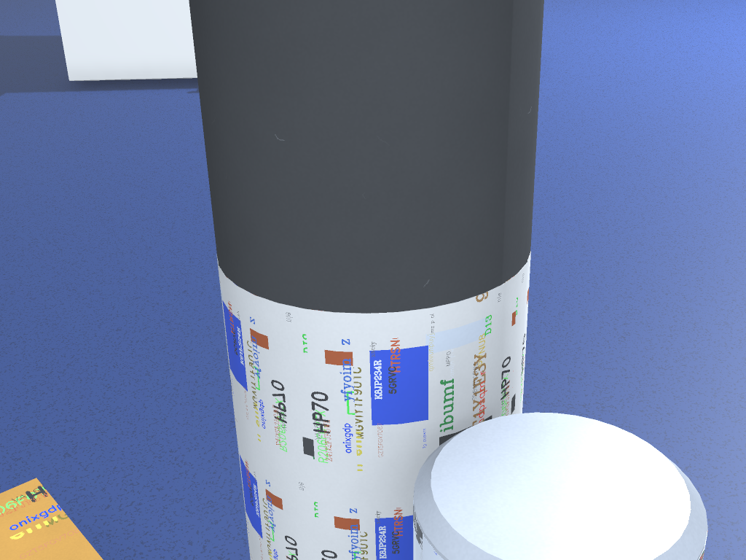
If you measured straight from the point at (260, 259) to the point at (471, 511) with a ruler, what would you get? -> 3.0 inches.
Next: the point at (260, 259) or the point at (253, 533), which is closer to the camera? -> The point at (260, 259).
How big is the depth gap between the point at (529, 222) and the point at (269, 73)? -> 1.6 inches.
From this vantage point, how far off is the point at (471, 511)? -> 7.5 inches.
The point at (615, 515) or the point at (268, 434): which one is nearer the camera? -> The point at (615, 515).
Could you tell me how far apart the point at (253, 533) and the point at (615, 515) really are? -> 4.7 inches.
